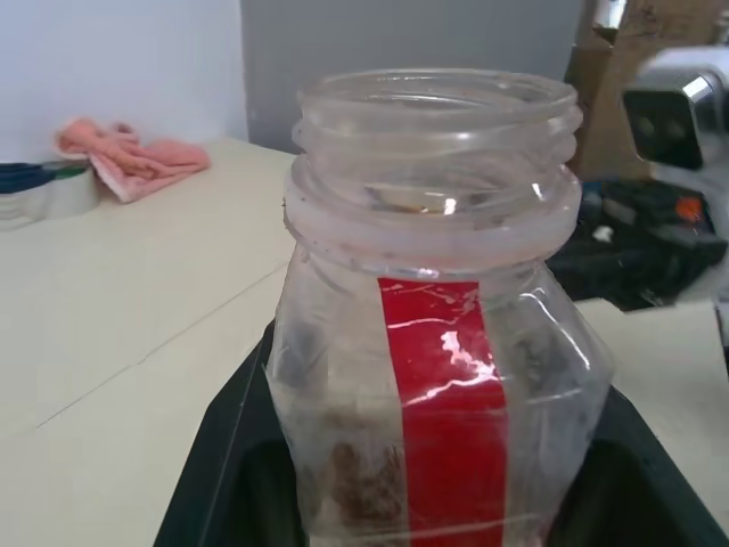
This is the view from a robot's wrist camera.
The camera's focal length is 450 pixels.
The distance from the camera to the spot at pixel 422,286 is 2.5 in.
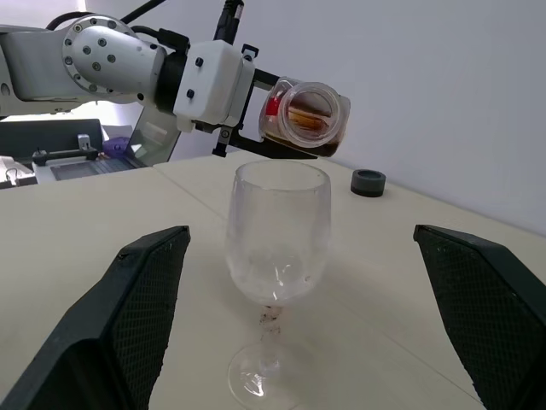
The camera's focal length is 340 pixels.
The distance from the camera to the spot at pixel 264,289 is 8.0 in.
